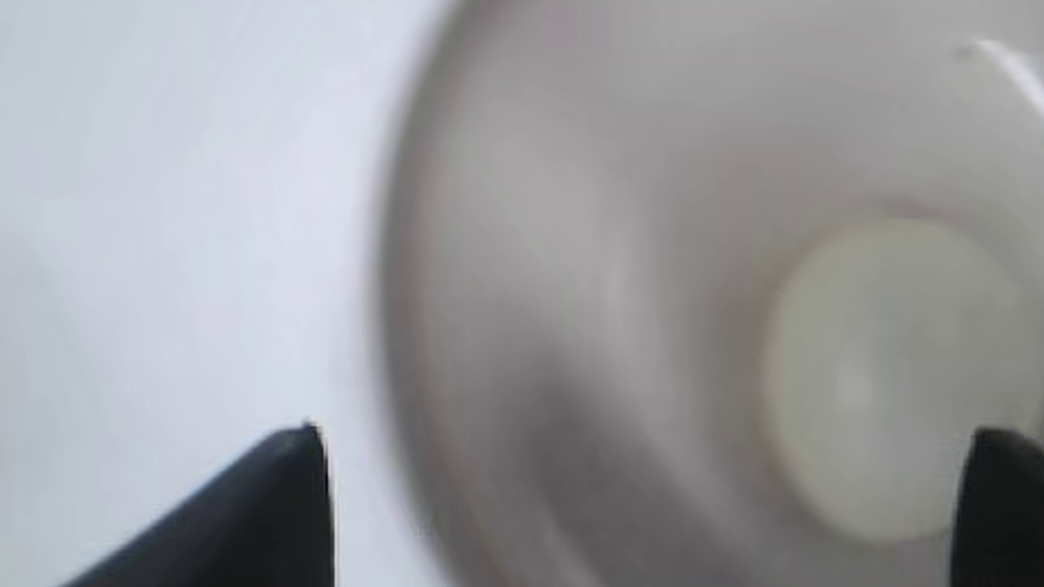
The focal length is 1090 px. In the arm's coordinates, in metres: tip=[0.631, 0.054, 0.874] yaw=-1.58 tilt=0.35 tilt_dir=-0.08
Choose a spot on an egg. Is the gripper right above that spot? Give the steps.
Egg: at (897, 371)
Where the gripper would land: (617, 378)
Error right in the picture: about 0.058 m
Error up in the picture: about 0.002 m
Picture right, in the arm's axes = (cos(yaw), sin(yaw)) = (cos(-1.58), sin(-1.58)) = (-0.009, -1.000)
Picture up, in the arm's axes = (-sin(yaw), cos(yaw)) = (1.000, -0.009)
Move = error right * picture right + error up * picture up = 0.058 * (-0.009, -1.000) + 0.002 * (1.000, -0.009) = (0.001, -0.058) m
New position = tip + move = (0.631, 0.054) + (0.001, -0.058) = (0.632, -0.004) m
Distance to move = sqrt(0.001^2 + (-0.058)^2) = 0.058 m
Lined up (within 0.02 m)? 0.058 >= 0.02, so no
